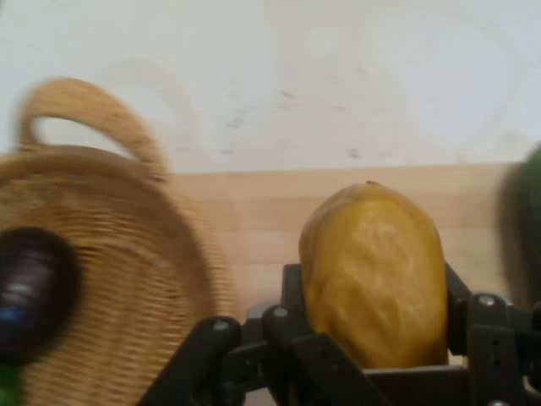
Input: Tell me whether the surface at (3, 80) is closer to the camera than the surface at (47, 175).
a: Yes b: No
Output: b
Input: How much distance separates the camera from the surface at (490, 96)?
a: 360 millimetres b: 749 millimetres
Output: a
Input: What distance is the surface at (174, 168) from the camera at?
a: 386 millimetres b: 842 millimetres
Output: a
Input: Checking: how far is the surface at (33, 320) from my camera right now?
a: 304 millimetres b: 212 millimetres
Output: a
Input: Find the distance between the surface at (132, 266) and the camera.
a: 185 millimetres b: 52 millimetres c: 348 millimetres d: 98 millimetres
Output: c
